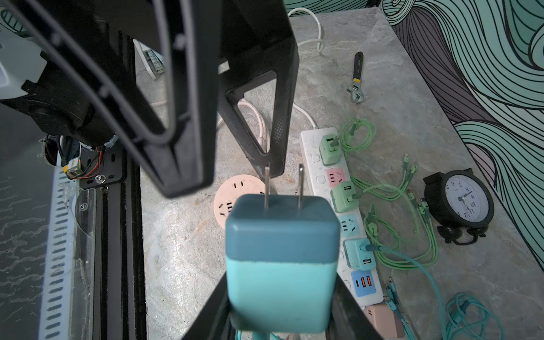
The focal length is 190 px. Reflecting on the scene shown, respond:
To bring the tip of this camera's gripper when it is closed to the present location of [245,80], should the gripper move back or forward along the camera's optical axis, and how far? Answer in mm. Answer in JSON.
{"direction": "forward", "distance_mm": 30}

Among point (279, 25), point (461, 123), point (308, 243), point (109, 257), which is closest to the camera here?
point (308, 243)

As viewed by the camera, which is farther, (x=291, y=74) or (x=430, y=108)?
(x=430, y=108)

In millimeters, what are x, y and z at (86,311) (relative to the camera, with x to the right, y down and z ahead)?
(-292, 204, 289)

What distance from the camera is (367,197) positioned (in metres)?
0.389

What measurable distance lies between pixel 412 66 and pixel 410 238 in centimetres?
43.3

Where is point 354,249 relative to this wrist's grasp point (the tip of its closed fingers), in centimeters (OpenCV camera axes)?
(11.3, 6.5, 19.4)

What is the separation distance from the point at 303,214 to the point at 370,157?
0.399 meters

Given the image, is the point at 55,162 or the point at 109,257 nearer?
the point at 109,257

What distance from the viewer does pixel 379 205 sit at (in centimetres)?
38.6

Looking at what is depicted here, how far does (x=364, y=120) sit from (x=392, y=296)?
0.332 metres

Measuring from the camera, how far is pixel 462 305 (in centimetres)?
32.6

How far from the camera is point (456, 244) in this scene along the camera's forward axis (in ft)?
1.217

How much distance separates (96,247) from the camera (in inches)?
12.58

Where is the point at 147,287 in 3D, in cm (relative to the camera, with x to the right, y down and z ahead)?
(-21.4, 18.1, 30.7)

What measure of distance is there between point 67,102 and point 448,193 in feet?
2.147

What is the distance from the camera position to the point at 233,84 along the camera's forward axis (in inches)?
5.00

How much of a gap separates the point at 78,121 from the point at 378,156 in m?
0.548

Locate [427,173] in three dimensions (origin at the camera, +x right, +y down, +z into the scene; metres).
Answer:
(0.321, 0.013, 0.418)

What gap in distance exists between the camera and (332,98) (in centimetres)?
46.4

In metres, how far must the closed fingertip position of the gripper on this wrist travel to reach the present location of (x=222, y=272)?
0.274

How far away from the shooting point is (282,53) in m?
0.117

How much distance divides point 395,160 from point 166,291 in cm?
49.5

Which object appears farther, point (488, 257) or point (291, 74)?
point (488, 257)

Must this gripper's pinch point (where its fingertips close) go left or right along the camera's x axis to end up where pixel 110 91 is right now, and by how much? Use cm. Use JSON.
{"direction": "left", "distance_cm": 4.3}

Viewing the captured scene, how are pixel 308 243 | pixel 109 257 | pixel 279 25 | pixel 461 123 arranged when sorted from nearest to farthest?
pixel 308 243 → pixel 279 25 → pixel 109 257 → pixel 461 123

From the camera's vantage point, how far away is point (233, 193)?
34.0cm
